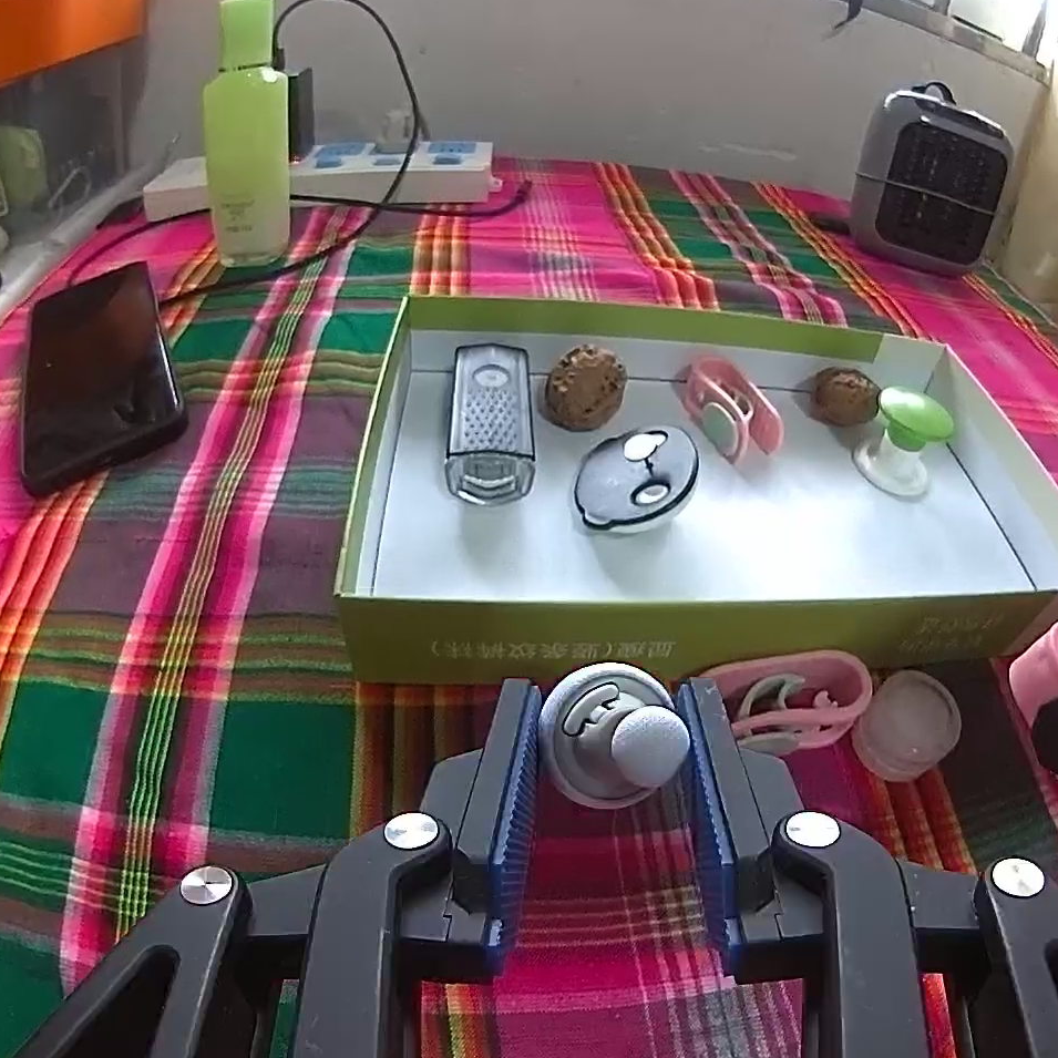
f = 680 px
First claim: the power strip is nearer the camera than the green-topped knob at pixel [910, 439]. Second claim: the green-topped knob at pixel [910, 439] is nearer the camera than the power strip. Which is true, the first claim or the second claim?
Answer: the second claim
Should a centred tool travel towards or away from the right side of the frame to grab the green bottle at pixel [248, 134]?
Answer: away from
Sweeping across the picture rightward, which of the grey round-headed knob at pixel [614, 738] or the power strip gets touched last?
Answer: the grey round-headed knob
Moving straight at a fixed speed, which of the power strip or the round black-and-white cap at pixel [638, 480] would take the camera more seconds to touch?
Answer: the power strip
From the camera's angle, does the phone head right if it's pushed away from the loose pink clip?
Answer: no
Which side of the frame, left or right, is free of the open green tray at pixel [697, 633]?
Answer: left
